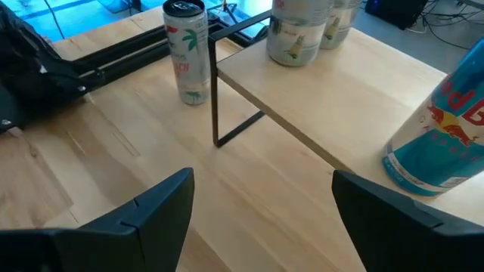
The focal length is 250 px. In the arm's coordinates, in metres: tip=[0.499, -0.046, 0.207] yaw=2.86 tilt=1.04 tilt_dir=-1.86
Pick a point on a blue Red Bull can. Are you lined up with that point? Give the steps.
Blue Red Bull can: pixel (434, 148)
Where the gripper would land, going straight down: (252, 270)
Offset right in the image ≈ 0.106 m
Offset up in the image ≈ 0.035 m
Image right, in the arm's axes = (cos(yaw), sin(yaw)) = (cos(2.86), sin(2.86)) = (-0.961, 0.278)
Image up, in the arm's axes = (-sin(yaw), cos(yaw)) = (-0.278, -0.961)
Move = offset right × image right + offset up × image up = 0.106 × (-0.961, 0.278) + 0.035 × (-0.278, -0.961) = (-0.112, -0.004) m
New position = tip + move = (0.499, -0.046) + (-0.112, -0.004) = (0.387, -0.050) m
Distance to move = √((-0.112)² + (-0.004)²) = 0.112 m
Lined up (within 0.02 m)? 0.112 ≥ 0.02, so no
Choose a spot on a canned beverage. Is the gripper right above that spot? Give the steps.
Canned beverage: pixel (184, 12)
Where the gripper would land, going straight down: (252, 270)
Offset right in the image ≈ -0.090 m
Offset up in the image ≈ 0.260 m
Image right, in the arm's axes = (cos(yaw), sin(yaw)) = (cos(2.86), sin(2.86)) = (-0.961, 0.278)
Image up, in the arm's axes = (-sin(yaw), cos(yaw)) = (-0.278, -0.961)
Move = offset right × image right + offset up × image up = -0.090 × (-0.961, 0.278) + 0.260 × (-0.278, -0.961) = (0.014, -0.275) m
New position = tip + move = (0.499, -0.046) + (0.014, -0.275) = (0.513, -0.321) m
Distance to move = √(0.014² + (-0.275)²) = 0.275 m
Lined up (within 0.02 m)? 0.275 ≥ 0.02, so no
